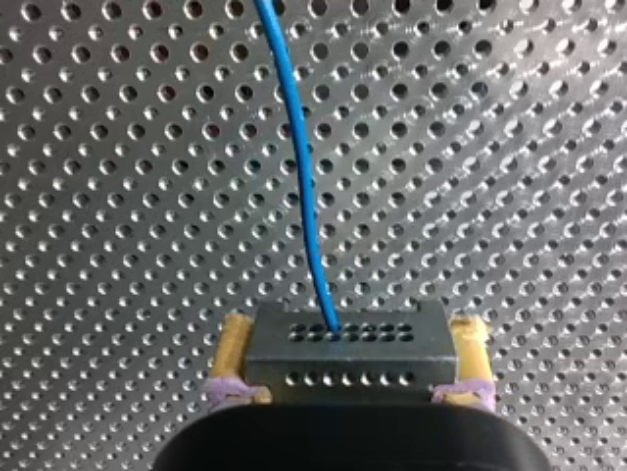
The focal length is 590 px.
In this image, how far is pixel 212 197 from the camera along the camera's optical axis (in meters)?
0.338

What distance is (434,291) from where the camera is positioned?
0.357 m

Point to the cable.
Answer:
[302,167]

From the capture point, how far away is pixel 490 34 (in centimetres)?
28.5

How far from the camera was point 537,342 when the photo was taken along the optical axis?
0.368m

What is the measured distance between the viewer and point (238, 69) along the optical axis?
0.994 feet

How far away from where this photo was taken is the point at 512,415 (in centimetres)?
39.9

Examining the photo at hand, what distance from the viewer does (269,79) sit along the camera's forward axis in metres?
0.304

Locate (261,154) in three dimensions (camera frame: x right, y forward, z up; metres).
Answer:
(-0.028, 0.324, 0.044)

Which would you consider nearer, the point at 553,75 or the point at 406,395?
the point at 406,395

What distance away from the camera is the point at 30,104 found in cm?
32.1

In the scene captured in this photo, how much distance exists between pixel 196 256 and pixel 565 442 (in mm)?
286

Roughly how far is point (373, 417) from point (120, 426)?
1.316 ft

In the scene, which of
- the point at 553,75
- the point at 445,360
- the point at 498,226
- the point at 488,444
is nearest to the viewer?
the point at 488,444

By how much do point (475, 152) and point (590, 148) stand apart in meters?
0.060

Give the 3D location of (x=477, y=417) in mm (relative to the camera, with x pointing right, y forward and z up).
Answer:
(23, 81, -25)

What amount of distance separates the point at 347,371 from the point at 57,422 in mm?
392

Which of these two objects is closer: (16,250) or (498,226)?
(498,226)
